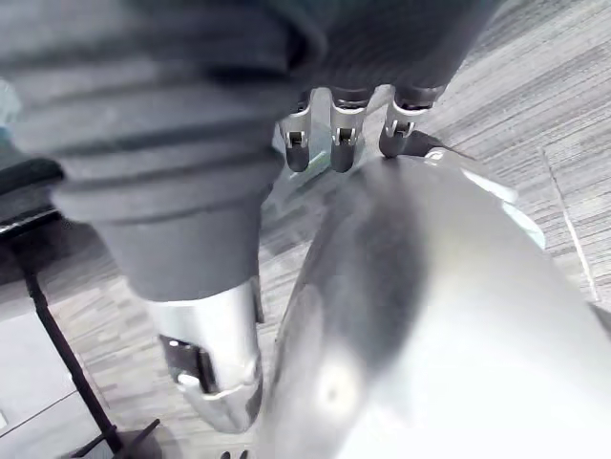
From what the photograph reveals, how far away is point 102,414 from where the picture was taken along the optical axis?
4.497 ft

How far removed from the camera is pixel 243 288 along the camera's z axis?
0.076 m

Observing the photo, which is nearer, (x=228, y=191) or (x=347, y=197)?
(x=228, y=191)

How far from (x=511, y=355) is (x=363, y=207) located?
0.056 meters

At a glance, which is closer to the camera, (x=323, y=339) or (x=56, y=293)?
(x=323, y=339)

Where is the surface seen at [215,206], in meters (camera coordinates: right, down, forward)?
(-0.017, -0.007, 0.061)

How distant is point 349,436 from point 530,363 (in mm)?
48

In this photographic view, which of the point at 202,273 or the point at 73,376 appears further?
the point at 73,376

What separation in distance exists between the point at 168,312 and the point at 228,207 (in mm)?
32

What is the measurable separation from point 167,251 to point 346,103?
3.59 inches

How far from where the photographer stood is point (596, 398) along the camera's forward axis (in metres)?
0.060

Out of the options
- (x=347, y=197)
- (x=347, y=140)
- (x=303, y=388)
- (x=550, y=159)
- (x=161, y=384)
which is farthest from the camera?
(x=161, y=384)

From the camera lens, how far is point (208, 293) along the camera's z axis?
71 millimetres

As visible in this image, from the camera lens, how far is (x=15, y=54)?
0.043 meters

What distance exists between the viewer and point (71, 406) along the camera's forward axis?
1290 millimetres

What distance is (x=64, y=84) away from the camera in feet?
0.150

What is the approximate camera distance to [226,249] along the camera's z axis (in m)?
0.068

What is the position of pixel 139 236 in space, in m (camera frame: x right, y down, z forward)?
(-0.033, -0.001, 0.062)

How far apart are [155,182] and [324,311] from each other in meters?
0.047

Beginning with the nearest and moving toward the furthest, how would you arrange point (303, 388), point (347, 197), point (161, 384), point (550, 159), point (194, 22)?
point (194, 22) → point (303, 388) → point (347, 197) → point (550, 159) → point (161, 384)

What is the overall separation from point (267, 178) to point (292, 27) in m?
0.029

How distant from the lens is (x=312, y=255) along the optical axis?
0.325 ft

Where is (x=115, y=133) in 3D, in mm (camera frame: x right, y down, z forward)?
(-31, -18, 50)
